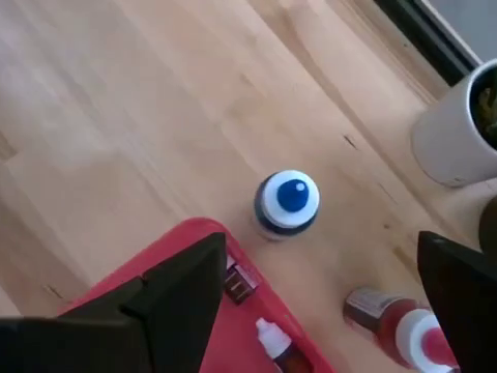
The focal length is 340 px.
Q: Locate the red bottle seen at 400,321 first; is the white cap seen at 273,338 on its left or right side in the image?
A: Left.
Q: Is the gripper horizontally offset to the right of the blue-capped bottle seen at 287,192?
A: Yes.
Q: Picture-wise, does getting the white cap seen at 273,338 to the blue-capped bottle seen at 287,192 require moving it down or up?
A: Up.
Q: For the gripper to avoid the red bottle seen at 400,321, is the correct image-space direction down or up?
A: Up.
